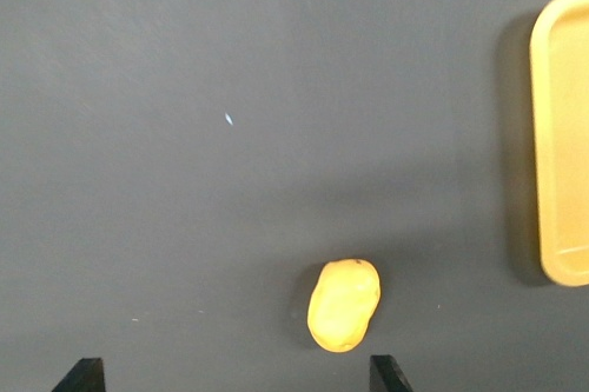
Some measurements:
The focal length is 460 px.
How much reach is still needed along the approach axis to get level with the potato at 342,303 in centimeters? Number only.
24.8
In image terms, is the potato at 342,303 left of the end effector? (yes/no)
No.
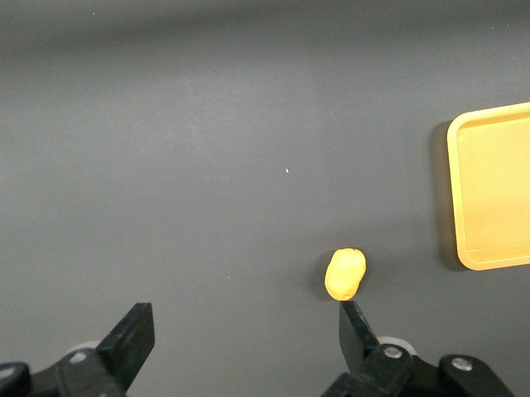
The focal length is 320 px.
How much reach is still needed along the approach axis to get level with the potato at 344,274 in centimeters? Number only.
36.2
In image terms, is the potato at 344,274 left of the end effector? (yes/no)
No.
